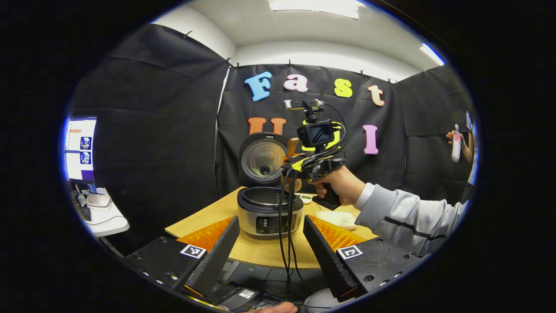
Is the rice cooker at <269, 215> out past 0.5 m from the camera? no
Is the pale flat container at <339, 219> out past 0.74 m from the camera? no
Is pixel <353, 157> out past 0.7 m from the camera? yes
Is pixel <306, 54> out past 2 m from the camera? no
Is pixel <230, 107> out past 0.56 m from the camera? yes
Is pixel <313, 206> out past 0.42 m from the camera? yes
